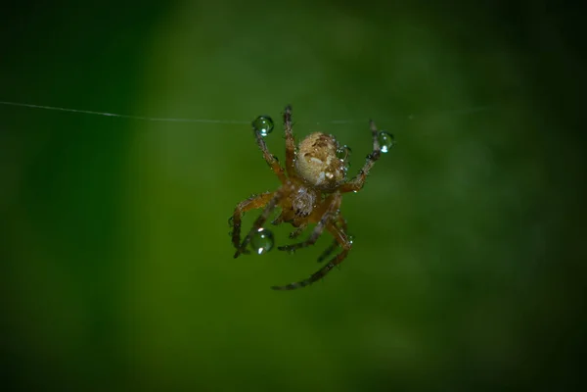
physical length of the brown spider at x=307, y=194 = 0.6 in
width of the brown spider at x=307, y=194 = 0.4 in
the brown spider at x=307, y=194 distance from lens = 1.8 in
